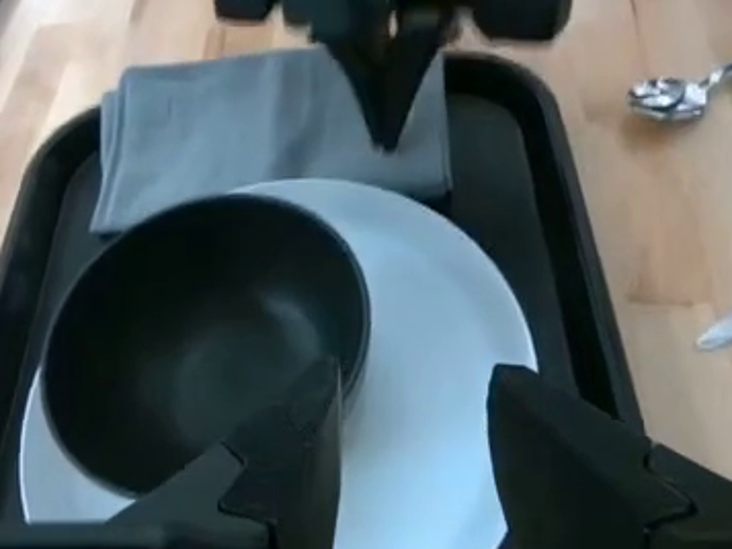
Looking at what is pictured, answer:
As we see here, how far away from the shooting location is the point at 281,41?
510 mm

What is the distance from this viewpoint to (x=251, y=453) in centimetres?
7.2

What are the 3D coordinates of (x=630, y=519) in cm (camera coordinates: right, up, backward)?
(2.4, -2.3, -6.2)

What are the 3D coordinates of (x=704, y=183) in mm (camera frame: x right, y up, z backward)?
(196, 53, -387)

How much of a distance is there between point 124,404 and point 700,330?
290 mm

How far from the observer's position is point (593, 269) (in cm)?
34.7

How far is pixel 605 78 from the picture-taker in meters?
0.441

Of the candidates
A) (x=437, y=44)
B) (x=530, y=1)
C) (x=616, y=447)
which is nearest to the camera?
(x=616, y=447)

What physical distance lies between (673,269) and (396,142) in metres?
0.168

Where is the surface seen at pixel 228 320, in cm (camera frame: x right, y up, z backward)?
(-7.4, -2.5, -35.7)

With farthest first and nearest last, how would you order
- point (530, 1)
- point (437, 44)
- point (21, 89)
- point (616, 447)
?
point (21, 89), point (437, 44), point (530, 1), point (616, 447)

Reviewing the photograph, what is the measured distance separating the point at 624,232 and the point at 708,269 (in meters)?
0.048

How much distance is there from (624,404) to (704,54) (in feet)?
0.873

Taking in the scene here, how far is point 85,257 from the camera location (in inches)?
16.69

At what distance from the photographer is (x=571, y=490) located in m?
0.074

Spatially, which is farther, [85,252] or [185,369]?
[85,252]

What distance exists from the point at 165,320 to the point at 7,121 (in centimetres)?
27.8

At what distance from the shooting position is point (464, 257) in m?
0.363

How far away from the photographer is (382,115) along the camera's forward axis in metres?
0.373

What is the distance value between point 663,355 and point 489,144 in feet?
0.552

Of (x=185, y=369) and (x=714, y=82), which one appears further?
(x=714, y=82)

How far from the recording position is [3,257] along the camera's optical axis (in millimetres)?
407

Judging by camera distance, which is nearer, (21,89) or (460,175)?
(460,175)
